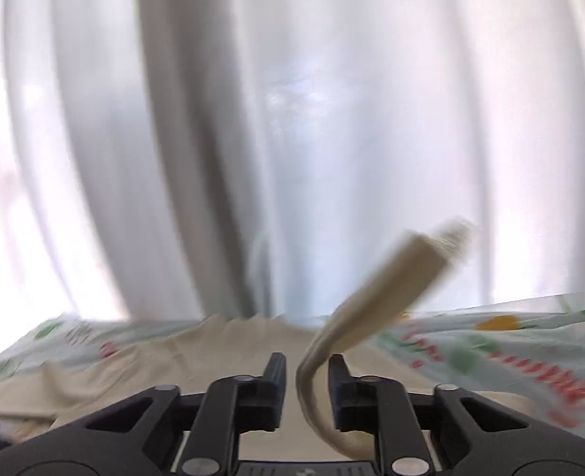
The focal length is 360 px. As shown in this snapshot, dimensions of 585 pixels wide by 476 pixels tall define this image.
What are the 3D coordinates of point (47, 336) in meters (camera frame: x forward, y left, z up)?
(0.630, 0.547, -0.199)

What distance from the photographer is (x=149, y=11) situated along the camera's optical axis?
1.439 ft

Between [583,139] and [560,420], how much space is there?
349 mm

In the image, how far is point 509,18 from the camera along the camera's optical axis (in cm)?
32.6

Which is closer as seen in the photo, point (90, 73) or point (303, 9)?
point (303, 9)

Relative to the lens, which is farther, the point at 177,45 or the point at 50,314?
the point at 50,314

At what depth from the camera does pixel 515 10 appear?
318 millimetres

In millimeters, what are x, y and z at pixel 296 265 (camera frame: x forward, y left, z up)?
(540, -6, -41)

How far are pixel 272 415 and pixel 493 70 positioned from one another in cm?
46.0

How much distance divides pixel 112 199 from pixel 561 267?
72.9cm

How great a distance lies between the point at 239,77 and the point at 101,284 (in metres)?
0.494

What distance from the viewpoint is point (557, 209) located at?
386 millimetres

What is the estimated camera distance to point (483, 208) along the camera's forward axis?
0.432 m

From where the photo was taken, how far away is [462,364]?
332 mm

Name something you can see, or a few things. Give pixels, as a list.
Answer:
- cream sleeve (377, 285)

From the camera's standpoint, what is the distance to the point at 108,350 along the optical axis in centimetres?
52.2

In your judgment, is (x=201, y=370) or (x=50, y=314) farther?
(x=50, y=314)

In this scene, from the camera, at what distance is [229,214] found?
544mm
